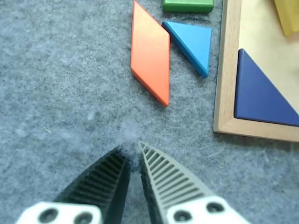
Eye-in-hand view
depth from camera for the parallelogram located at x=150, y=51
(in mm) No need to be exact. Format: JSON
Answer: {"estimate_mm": 136}
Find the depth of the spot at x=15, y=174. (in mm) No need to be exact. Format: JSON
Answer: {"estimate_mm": 130}
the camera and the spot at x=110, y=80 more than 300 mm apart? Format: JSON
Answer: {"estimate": false}
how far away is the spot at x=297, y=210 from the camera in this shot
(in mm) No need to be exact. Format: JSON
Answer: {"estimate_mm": 134}
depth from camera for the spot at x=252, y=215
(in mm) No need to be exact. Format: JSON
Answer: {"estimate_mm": 133}
